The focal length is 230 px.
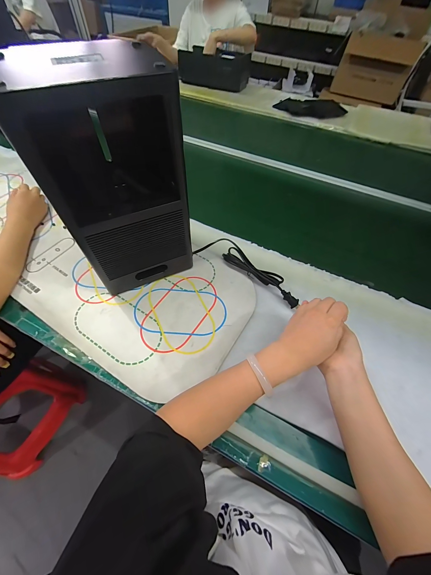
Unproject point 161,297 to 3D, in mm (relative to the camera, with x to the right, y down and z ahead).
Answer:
(-116, 21, 503)

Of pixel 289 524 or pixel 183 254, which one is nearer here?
pixel 289 524

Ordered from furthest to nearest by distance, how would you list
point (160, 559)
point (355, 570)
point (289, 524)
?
point (355, 570)
point (289, 524)
point (160, 559)

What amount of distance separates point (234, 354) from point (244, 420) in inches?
4.32

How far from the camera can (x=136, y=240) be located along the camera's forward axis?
1.407 ft

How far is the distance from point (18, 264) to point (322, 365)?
645 mm

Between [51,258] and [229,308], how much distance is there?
17.17 inches

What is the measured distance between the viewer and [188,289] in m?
0.52

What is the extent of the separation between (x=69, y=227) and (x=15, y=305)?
0.920 feet

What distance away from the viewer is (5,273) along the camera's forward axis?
490 millimetres

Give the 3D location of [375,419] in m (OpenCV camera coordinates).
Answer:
(0.209, 0.172, 0.307)

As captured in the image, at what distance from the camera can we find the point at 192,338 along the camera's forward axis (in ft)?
1.49

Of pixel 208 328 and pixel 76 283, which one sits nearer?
pixel 208 328

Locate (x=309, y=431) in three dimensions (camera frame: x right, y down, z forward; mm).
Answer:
(148, 227, 370)

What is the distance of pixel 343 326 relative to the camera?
36.2cm

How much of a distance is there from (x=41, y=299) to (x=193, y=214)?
88.9 centimetres

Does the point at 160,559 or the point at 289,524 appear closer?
the point at 160,559

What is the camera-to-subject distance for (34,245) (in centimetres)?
57.4

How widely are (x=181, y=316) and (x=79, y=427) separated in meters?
0.92

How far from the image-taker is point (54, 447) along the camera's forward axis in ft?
3.14

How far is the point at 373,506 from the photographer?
298mm

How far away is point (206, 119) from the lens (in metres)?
1.49

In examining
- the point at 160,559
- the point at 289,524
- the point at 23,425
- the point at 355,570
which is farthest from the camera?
the point at 23,425
